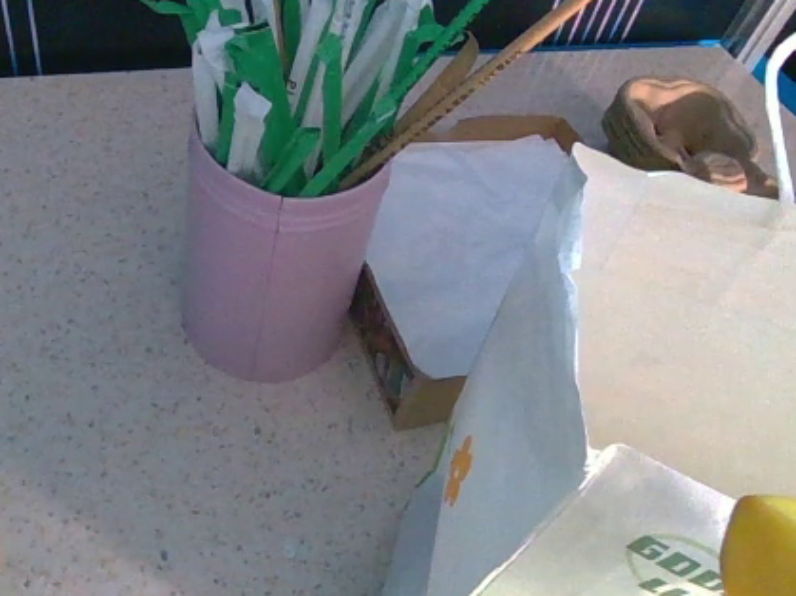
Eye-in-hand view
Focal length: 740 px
- the pink cup at column 274, row 262 distance along gripper axis: 25.8 cm
- the pink cup at column 274, row 262 left or right of hand: Left
